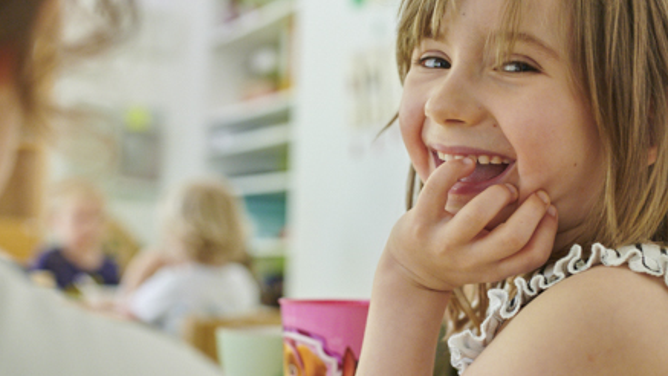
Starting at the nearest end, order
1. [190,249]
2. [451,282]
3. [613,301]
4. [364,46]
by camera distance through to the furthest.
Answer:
[613,301] < [451,282] < [190,249] < [364,46]

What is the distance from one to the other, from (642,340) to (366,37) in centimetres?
295

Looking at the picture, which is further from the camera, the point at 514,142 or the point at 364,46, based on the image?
the point at 364,46

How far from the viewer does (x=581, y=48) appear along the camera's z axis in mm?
536

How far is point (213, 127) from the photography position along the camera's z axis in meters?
4.63

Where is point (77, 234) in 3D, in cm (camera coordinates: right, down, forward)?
(-114, 21, 357)

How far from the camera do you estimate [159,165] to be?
4.70 meters

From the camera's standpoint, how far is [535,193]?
21.5 inches

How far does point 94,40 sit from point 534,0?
0.32 meters

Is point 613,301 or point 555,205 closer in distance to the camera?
point 613,301

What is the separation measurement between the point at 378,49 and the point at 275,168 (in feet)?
4.70

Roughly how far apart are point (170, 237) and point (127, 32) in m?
2.56

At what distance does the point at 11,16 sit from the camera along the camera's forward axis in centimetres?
26

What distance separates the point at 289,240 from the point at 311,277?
0.31m

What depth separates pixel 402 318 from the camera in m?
0.53

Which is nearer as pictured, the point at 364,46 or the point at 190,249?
the point at 190,249

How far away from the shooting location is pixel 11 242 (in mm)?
3788

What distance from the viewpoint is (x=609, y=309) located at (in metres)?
0.45

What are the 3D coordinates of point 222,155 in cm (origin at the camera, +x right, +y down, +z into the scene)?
(-64, -19, 459)

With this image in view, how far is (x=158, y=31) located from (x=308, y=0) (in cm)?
126

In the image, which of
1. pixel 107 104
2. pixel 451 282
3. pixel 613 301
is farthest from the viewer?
pixel 107 104

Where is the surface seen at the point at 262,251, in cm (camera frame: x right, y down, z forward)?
(-37, 33, 410)

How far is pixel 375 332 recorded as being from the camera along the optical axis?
0.54 m
